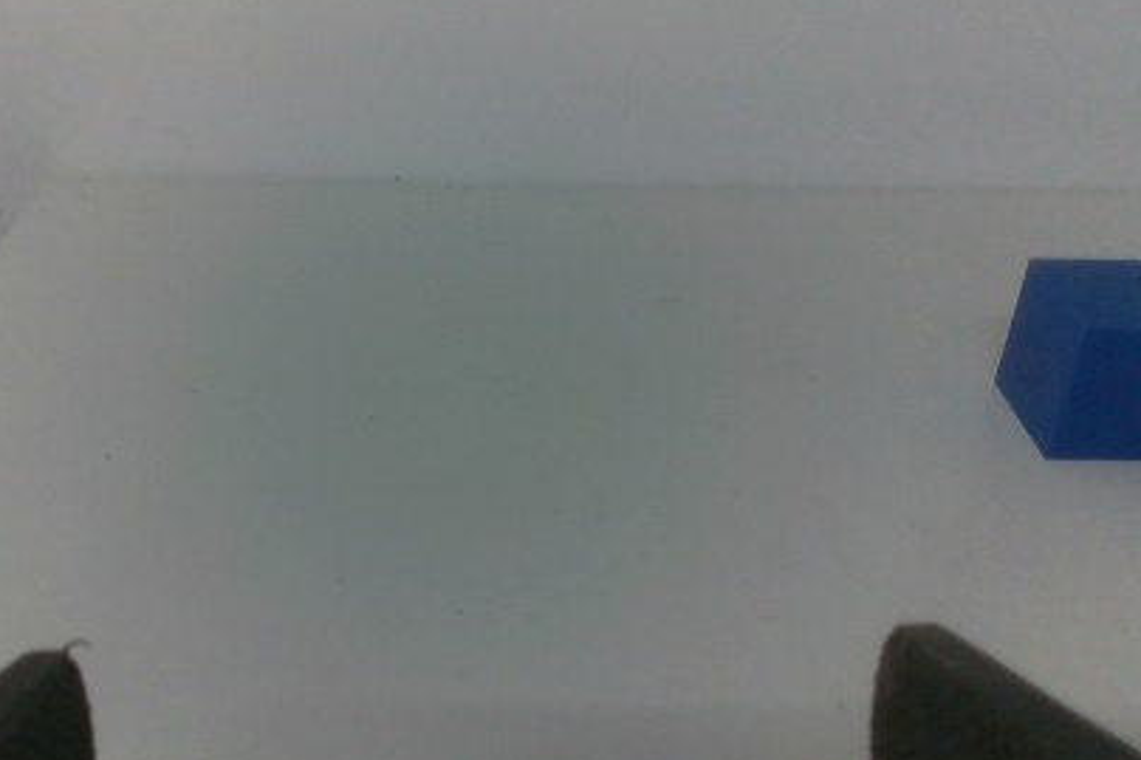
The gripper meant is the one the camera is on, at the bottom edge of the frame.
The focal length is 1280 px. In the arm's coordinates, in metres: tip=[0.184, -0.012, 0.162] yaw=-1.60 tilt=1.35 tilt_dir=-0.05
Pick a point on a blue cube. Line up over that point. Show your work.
Blue cube: at (1114, 360)
Going straight down, the gripper lands: below the image
Error right in the image ≈ 0.217 m
Error up in the image ≈ 0.260 m
Image right, in the arm's axes = (cos(yaw), sin(yaw)) = (cos(-1.60), sin(-1.60)) = (-0.029, -1.000)
Image up, in the arm's axes = (-sin(yaw), cos(yaw)) = (1.000, -0.029)
Move = error right × image right + error up × image up = 0.217 × (-0.029, -1.000) + 0.260 × (1.000, -0.029) = (0.254, -0.225) m
New position = tip + move = (0.184, -0.012) + (0.254, -0.225) = (0.438, -0.237) m
Distance to move = √(0.254² + (-0.225)²) = 0.339 m
Lined up before the move (within 0.02 m)? 0.339 ≥ 0.02, so no
